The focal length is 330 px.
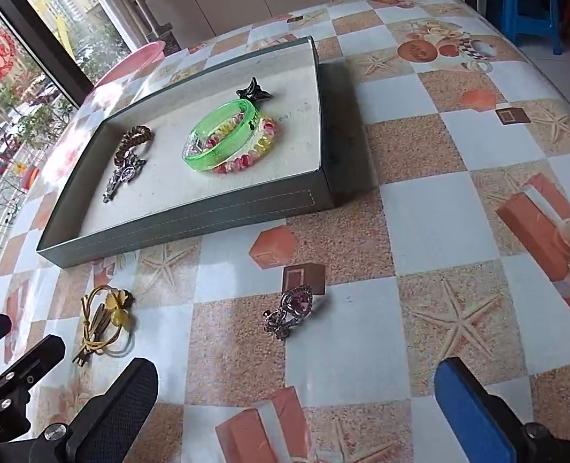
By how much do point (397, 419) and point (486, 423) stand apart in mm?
78

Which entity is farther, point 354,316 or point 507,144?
point 507,144

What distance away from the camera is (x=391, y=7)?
368 millimetres

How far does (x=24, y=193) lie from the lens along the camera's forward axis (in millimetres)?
866

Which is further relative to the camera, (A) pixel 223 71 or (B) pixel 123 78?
(B) pixel 123 78

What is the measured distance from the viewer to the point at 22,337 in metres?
0.260

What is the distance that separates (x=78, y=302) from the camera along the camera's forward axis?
0.252 meters

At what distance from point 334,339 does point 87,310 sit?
0.193 m

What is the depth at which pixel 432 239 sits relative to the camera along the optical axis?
0.175 m

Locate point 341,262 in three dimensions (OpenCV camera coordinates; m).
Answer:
(0.033, 0.018, 0.187)

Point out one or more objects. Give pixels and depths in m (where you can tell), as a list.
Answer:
- grey tray (197,223): 0.224 m
- yellow hair tie (106,319)
- silver heart brooch (290,311): 0.172 m

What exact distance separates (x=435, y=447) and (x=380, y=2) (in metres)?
0.528

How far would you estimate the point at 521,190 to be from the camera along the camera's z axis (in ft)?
0.554

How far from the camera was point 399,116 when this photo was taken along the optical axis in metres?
0.240

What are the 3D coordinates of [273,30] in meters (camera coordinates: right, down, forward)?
(-0.020, -0.310, 0.436)

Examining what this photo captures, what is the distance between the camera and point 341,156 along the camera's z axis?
23.4cm

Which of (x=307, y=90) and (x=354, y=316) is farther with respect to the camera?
(x=307, y=90)

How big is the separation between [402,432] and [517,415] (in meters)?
0.058
